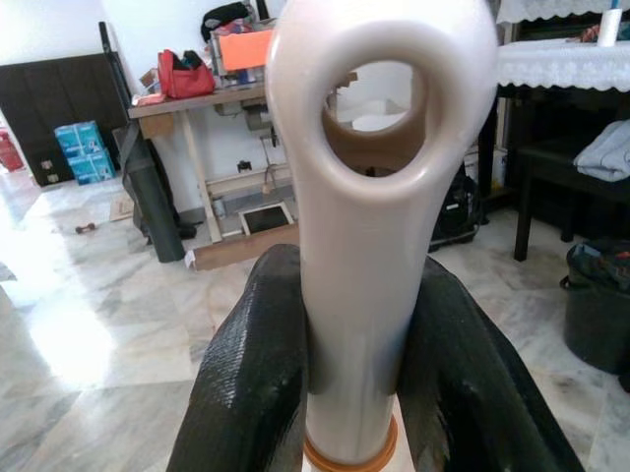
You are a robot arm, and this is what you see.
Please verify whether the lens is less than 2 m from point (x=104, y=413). yep
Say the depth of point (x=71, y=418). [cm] roughly 112.1 cm
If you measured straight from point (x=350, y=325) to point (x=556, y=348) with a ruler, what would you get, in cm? roughly 130.2 cm
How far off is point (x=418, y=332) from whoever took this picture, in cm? roughly 7.5 cm
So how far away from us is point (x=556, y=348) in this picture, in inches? roughly 44.9 in
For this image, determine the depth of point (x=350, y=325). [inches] roughly 2.6 in
